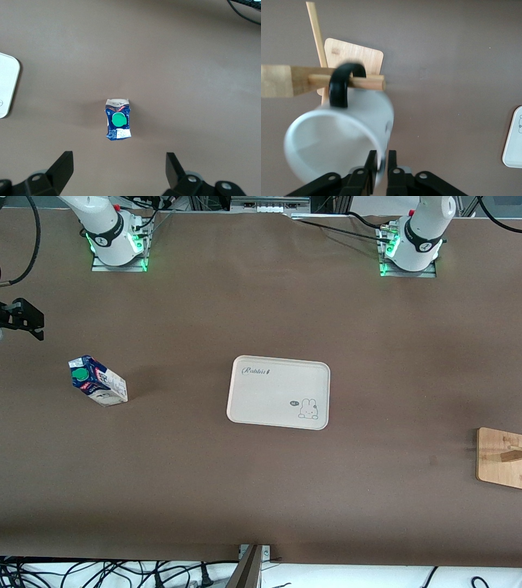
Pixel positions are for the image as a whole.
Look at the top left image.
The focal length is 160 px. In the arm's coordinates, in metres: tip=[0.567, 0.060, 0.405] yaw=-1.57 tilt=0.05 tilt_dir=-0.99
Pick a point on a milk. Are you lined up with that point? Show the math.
Milk: pixel (118, 119)
Where the gripper would land: (122, 116)
Error right in the image ≈ -0.008 m
Error up in the image ≈ -0.008 m
Image right, in the arm's axes = (cos(yaw), sin(yaw)) = (cos(-1.57), sin(-1.57)) = (0.001, -1.000)
Image up, in the arm's axes = (-sin(yaw), cos(yaw)) = (1.000, 0.001)
Move = error right × image right + error up × image up = -0.008 × (0.001, -1.000) + (-0.008) × (1.000, 0.001) = (-0.008, 0.008) m
New position = tip + move = (0.567, 0.060) + (-0.008, 0.008) = (0.559, 0.068) m
Length of the move = √((-0.008)² + 0.008²) = 0.011 m
Lined up (within 0.02 m)? 0.011 < 0.02, so yes
